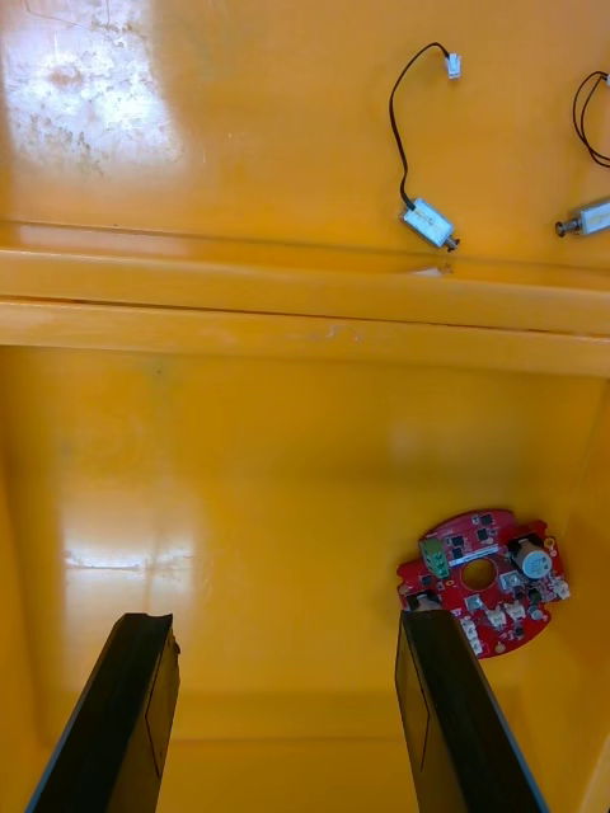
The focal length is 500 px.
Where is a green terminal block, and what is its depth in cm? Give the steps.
Pixel: (435, 557)
Opposite edges: (429, 538), (440, 578)
Span in the image = √((440 − 429)² + (578 − 538)²) = 41 px
True span ≈ 2.1 cm
Distance from the camera = focal length × true span / span in the image = 500 × 2.1 / 41 = 25.6 cm
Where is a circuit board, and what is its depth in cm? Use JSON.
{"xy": [501, 582], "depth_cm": 27.4}
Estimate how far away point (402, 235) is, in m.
0.220
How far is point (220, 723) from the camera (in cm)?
31.4
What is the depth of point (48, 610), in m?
0.278
